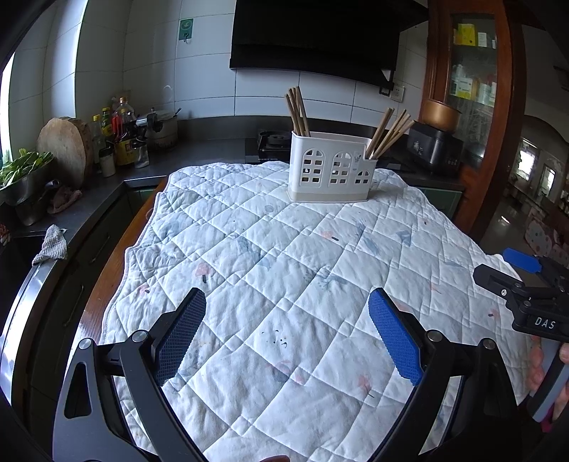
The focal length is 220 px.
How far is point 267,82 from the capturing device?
939mm

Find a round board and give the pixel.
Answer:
(66, 146)

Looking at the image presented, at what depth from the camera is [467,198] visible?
890 millimetres

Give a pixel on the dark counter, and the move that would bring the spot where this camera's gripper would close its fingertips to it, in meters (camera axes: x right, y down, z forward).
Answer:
(199,153), offset (-0.361, -0.351, 0.687)

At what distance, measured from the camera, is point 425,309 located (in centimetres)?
25.1

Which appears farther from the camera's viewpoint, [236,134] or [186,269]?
[236,134]

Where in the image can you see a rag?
[52, 245]

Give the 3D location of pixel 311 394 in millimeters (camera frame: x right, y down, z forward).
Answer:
(23, 156, 164)

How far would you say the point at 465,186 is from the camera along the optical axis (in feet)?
2.906

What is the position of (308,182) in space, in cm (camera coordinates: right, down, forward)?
(4.4, -9.9, 44.7)

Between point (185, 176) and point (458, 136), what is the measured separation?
1.421 meters

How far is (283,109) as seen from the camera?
1.043 meters

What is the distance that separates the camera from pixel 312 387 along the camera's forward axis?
17.1 cm

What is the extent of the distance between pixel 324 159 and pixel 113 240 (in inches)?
25.78

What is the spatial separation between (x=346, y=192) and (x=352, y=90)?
3.031 feet

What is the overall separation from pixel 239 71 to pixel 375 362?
3.976 feet

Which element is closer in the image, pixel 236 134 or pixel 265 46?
pixel 265 46

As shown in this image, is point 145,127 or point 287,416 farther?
point 145,127

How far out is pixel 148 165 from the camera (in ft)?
2.286

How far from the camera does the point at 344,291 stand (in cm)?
27.5
